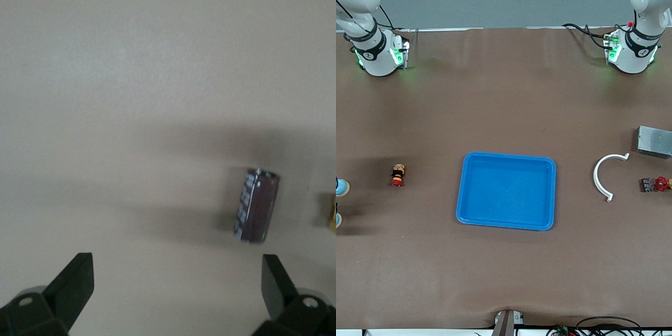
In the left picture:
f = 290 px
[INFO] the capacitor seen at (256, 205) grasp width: 0.029m
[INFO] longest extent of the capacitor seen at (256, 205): 0.065m
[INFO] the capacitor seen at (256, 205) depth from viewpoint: 0.247m
